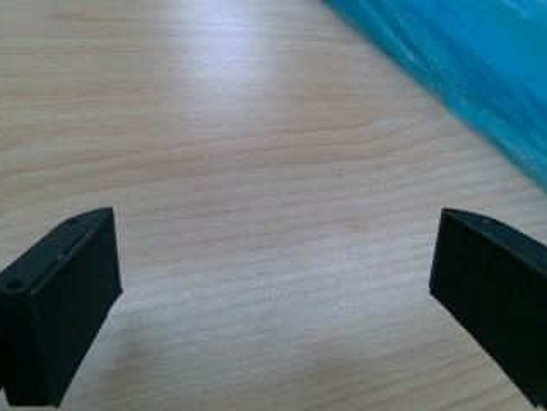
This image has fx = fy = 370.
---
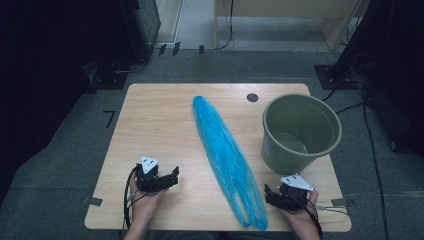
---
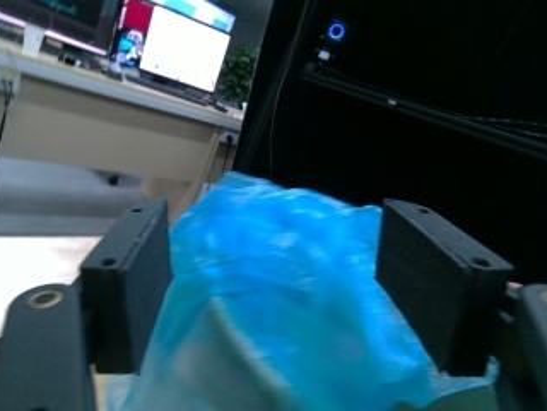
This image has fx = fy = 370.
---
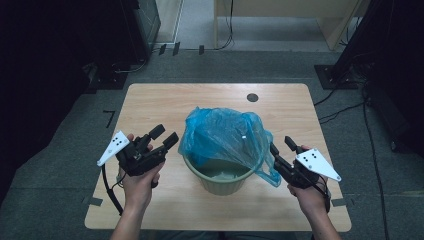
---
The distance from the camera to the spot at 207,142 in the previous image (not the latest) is 2049 mm.
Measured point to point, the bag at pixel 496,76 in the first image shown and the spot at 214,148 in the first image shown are 157 mm apart.
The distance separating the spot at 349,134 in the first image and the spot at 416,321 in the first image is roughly 87 mm.
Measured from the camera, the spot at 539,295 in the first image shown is 69 mm away.
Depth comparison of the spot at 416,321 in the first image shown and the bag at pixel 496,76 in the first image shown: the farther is the bag at pixel 496,76 in the first image shown.
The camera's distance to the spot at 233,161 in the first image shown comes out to 157 mm.
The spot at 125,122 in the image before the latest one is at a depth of 1651 mm.
